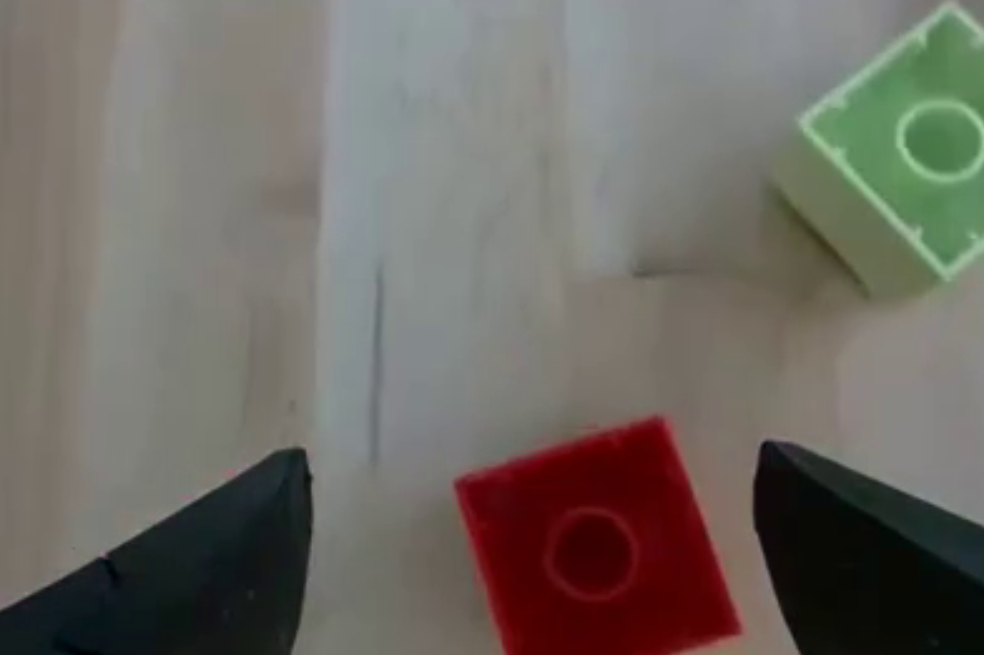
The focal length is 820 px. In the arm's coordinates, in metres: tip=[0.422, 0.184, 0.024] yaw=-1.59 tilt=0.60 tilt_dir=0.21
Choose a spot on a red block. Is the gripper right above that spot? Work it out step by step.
Red block: pixel (596, 553)
Where the gripper would land: (555, 492)
Gap right in the image ≈ 0.005 m
Gap up in the image ≈ -0.009 m
Image right, in the arm's axes = (cos(yaw), sin(yaw)) = (cos(-1.59), sin(-1.59)) = (-0.019, -1.000)
Image up, in the arm's axes = (-sin(yaw), cos(yaw)) = (1.000, -0.019)
Move = gap right × image right + gap up × image up = 0.005 × (-0.019, -1.000) + (-0.009) × (1.000, -0.019) = (-0.009, -0.005) m
New position = tip + move = (0.422, 0.184) + (-0.009, -0.005) = (0.413, 0.179) m
Distance to move = √((-0.009)² + (-0.005)²) = 0.010 m
Lined up (within 0.02 m)? 0.010 < 0.02, so yes
